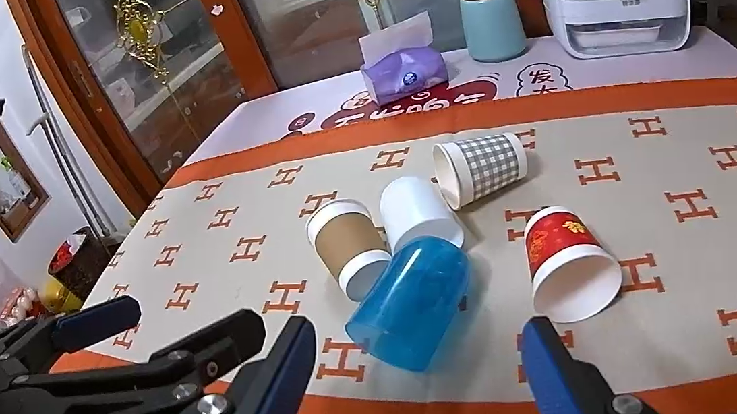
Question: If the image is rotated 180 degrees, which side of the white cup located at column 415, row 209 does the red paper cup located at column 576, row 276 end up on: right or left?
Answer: Left.

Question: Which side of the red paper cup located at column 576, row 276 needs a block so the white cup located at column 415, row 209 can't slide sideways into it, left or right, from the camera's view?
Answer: Left.

